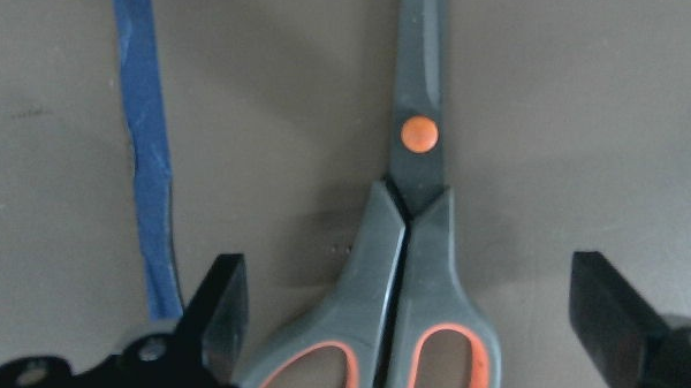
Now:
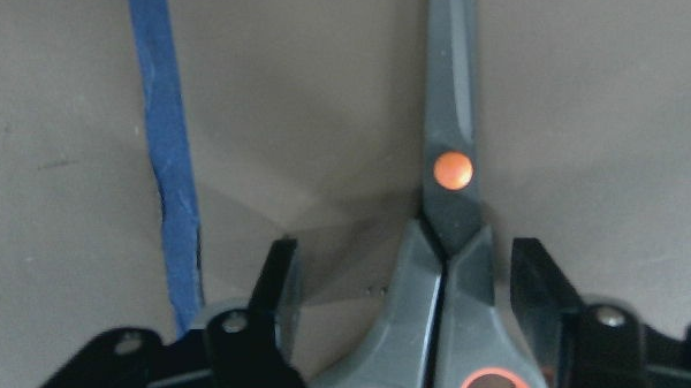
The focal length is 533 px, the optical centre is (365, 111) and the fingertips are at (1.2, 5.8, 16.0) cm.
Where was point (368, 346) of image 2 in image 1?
[330, 300]
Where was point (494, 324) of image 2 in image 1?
[453, 281]
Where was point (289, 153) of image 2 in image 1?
[262, 113]
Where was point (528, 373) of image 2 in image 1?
[482, 329]
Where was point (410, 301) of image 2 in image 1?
[373, 258]
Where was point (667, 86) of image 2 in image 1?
[627, 62]
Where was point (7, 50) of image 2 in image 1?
out of view
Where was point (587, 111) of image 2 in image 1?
[551, 83]
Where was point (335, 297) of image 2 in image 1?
[301, 257]
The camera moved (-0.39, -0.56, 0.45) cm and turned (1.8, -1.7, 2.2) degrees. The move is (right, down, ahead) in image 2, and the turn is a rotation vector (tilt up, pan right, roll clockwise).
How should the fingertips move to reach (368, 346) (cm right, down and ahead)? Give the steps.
In image 1: (330, 300)
Lens distortion: small
With the camera's turn undone = (330, 300) rotated by (-1.8, 1.7, -2.2) degrees = (353, 320)
Parallax in y = 320 − 346 = -26 px
Pixels from centre = 320 − 111 = 209 px
Depth = (focal length × move down − pixels from centre × move ahead) / parallax = (533 × (-0.56) − 209 × 0.45) / (-26) = (-298.48 − 94.05) / (-26) = -392.53 / (-26) = 15.1 cm
Right of the camera = (x − centre x) × depth / focal length = (368 − 365) × 15.1 / 533 = 0.1 cm
Down from the camera = (y − centre y) × depth / focal length = (346 − 111) × 15.1 / 533 = 6.7 cm
From the fingertips = (right, down, depth) − fingertips = (0.1, 6.7, 15.1) − (1.2, 5.8, 16.0) = (-1.1, 0.9, -0.9) cm
Would closing now pinch that exact spot? yes
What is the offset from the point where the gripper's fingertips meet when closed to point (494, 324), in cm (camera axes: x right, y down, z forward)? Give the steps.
In image 1: (453, 281)
Lens distortion: small
With the camera's turn undone = (453, 281) rotated by (-1.8, 1.7, -2.2) degrees = (477, 297)
Parallax in y = 297 − 324 = -27 px
Pixels from centre = 297 − 111 = 186 px
Depth = (focal length × move down − pixels from centre × move ahead) / parallax = (533 × (-0.56) − 186 × 0.45) / (-27) = (-298.48 − 83.7) / (-27) = -382.18 / (-27) = 14.2 cm
Right of the camera = (x − centre x) × depth / focal length = (494 − 365) × 14.2 / 533 = 3.4 cm
Down from the camera = (y − centre y) × depth / focal length = (324 − 111) × 14.2 / 533 = 5.7 cm
From the fingertips = (right, down, depth) − fingertips = (3.4, 5.7, 14.2) − (1.2, 5.8, 16.0) = (2.2, -0.1, -1.8) cm
Would closing now pinch that exact spot? maybe
